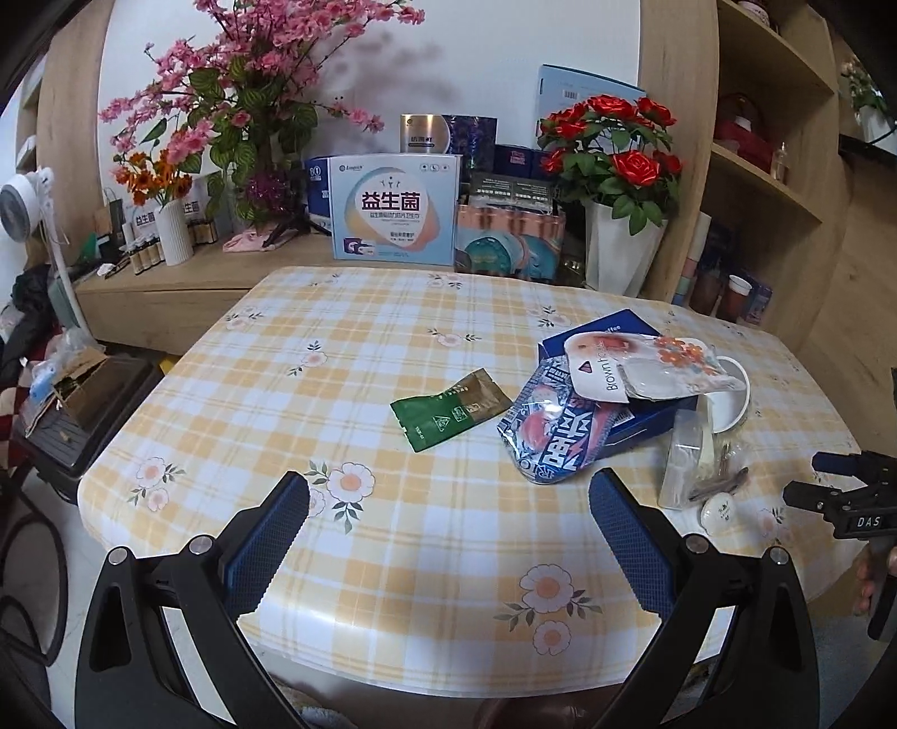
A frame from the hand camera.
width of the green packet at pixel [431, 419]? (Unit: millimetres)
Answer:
42 millimetres
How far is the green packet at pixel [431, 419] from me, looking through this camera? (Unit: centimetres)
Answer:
31.2 centimetres
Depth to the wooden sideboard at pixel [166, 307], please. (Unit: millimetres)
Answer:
725 millimetres
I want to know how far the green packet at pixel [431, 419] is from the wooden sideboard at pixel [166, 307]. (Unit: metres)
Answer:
0.906 metres
